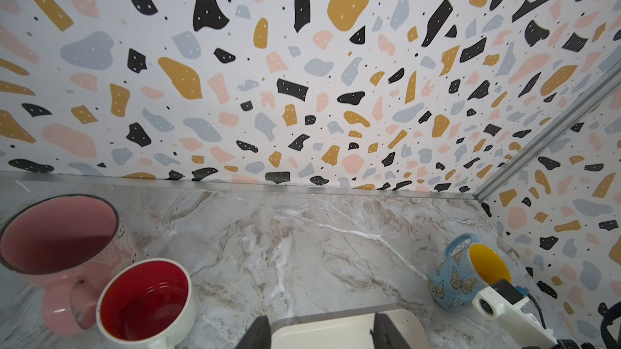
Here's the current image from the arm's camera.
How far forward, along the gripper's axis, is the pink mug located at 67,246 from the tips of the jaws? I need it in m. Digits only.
0.154
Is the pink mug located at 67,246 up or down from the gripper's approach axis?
down
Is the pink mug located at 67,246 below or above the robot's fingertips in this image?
above
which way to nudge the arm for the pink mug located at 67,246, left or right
left
